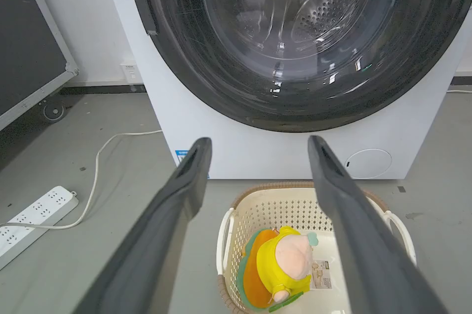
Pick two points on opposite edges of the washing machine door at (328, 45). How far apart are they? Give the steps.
True size ≈ 47.4 cm
Opposite edges: (154, 45), (448, 45)
Size in pixels = 448 - 154 = 294 px
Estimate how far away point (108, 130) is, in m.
0.959
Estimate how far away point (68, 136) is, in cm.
95.0
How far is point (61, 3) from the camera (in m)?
0.940
